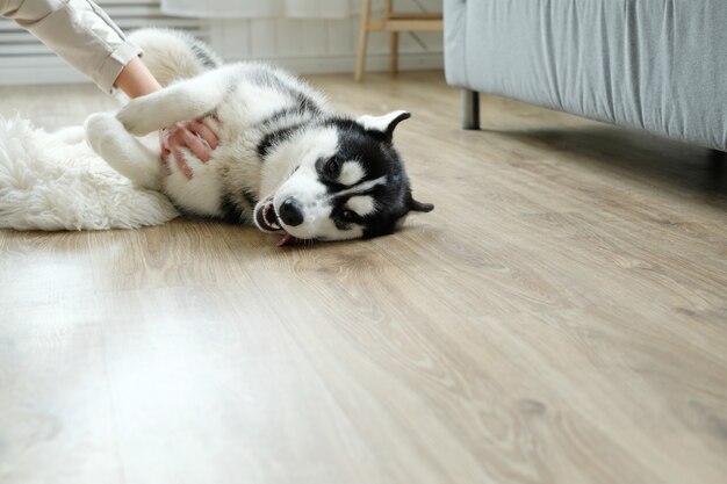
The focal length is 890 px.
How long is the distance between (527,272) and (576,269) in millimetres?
93

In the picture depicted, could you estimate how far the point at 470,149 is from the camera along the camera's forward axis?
301cm

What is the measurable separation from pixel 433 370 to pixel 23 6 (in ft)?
4.65

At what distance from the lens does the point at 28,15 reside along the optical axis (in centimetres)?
208

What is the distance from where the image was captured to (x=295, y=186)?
5.83ft

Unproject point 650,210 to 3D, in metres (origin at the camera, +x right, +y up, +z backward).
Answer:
(0.69, 0.08, -2.14)

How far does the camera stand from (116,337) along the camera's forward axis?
1332mm

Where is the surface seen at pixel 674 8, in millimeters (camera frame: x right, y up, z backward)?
(731, 549, -2104)

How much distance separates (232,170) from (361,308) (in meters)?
0.65

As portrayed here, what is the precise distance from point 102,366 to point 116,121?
3.10ft

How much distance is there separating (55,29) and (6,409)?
129 centimetres

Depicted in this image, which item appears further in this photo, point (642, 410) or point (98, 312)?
point (98, 312)

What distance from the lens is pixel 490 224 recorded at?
2033 mm

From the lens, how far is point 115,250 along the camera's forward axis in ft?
5.98

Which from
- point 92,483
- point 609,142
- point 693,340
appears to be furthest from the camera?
point 609,142

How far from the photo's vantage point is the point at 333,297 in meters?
1.53

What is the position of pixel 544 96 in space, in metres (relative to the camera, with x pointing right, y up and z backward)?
(0.58, 0.46, -2.85)

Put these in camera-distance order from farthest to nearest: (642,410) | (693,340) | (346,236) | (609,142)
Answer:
1. (609,142)
2. (346,236)
3. (693,340)
4. (642,410)

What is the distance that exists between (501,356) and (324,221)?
642 mm

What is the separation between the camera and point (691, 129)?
2092 millimetres

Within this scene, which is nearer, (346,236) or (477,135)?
(346,236)

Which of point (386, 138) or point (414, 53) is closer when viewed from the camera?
point (386, 138)

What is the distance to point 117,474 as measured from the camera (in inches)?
37.1
